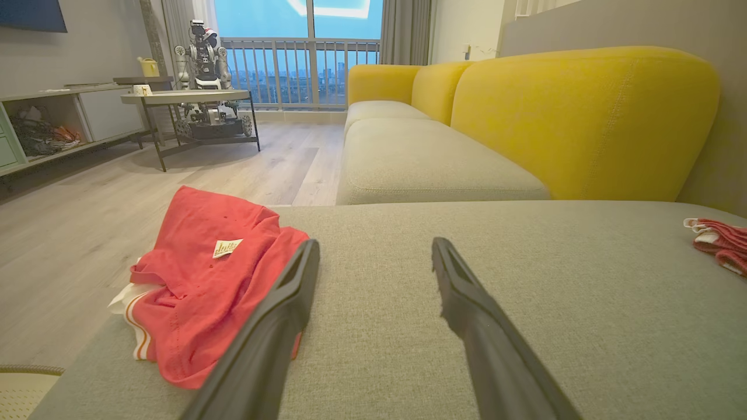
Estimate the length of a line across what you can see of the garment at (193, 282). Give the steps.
True size: about 18.7 cm
Edge pixels: (141, 354), (251, 203)
Size in pixels = sqrt((251 - 141)^2 + (354 - 203)^2) = 187 px
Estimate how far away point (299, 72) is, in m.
3.646
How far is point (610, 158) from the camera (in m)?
0.666
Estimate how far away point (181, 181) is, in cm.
167.3
